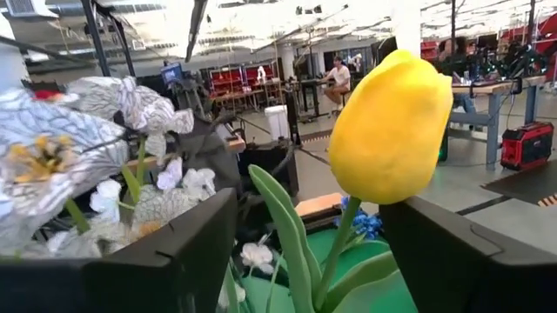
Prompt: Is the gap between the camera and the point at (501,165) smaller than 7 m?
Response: yep

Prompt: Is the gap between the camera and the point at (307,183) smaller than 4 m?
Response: yep

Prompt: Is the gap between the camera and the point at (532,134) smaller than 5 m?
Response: yep

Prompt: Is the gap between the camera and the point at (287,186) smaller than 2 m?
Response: nope

